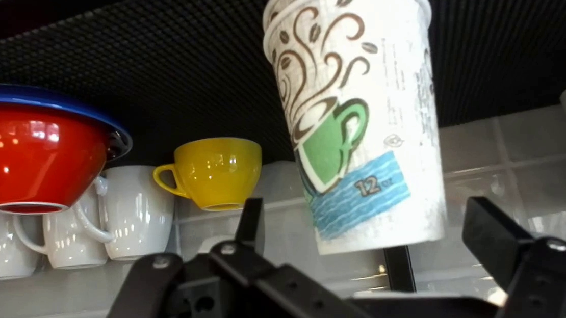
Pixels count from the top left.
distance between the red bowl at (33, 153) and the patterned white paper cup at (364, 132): 20.5cm
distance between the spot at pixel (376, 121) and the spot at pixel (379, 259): 29.1cm
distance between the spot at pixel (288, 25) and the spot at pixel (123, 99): 15.0cm
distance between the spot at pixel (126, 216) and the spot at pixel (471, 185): 38.0cm
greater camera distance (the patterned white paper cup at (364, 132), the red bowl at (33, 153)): the red bowl
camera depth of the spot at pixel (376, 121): 15.5cm
